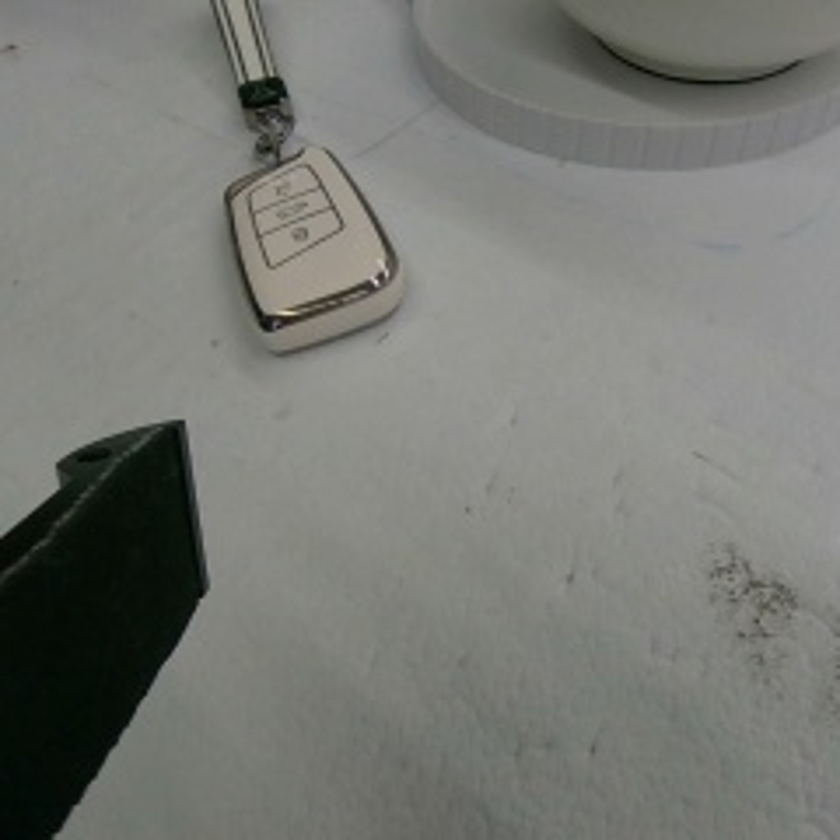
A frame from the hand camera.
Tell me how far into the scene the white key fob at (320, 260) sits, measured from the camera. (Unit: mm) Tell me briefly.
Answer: In camera coordinates, the white key fob at (320, 260) has a depth of 193 millimeters.
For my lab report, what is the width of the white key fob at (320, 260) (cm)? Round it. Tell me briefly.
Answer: Edge to edge, the white key fob at (320, 260) spans 4 centimeters.
